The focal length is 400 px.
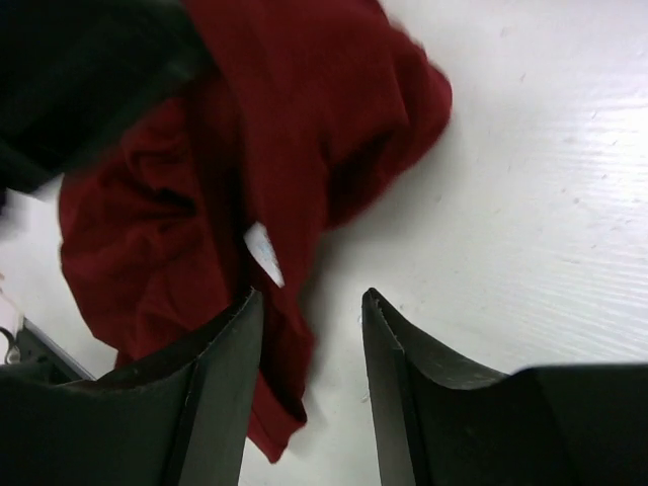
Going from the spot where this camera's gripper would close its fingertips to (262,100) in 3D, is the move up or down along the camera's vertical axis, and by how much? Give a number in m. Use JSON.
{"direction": "up", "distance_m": 0.074}

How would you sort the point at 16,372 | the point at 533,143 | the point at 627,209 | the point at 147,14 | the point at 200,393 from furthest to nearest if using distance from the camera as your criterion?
1. the point at 16,372
2. the point at 533,143
3. the point at 627,209
4. the point at 147,14
5. the point at 200,393

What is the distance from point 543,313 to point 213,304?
7.60 inches

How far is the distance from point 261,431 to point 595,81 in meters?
0.259

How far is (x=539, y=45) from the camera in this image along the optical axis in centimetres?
19.5

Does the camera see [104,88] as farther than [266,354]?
No

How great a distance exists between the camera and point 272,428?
24.4cm

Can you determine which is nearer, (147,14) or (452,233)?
(147,14)

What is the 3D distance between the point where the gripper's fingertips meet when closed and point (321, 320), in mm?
111

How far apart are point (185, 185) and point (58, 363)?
31.6 cm

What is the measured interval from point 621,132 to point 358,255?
0.142 metres

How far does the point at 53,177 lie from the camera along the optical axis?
12.8cm

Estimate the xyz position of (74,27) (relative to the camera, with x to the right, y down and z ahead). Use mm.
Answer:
(-73, -63, 115)

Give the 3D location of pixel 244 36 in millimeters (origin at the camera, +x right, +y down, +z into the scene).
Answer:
(-28, -73, 138)

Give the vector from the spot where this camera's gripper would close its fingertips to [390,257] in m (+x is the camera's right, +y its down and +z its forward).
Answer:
(0.042, -0.012, 0.084)

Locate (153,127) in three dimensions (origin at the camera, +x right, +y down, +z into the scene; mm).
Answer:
(-119, -82, 273)

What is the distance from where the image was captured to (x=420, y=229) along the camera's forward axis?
0.224m

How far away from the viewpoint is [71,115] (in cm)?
12.9

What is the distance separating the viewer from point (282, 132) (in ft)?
0.513

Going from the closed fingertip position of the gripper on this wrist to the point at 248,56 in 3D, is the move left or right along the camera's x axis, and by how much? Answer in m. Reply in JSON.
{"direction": "left", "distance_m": 0.022}

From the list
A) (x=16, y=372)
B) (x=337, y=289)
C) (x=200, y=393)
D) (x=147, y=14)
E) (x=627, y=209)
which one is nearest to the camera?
(x=200, y=393)

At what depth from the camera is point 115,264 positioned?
291 millimetres

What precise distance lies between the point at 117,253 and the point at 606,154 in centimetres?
30.2

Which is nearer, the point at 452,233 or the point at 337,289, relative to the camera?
the point at 452,233

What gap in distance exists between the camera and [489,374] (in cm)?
7.2

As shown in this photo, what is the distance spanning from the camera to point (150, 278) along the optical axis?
0.291 m

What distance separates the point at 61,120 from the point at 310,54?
0.288ft
